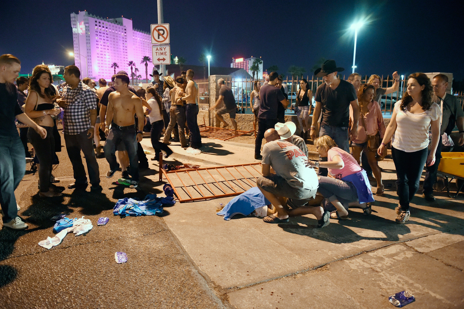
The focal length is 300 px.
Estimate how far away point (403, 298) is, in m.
2.631
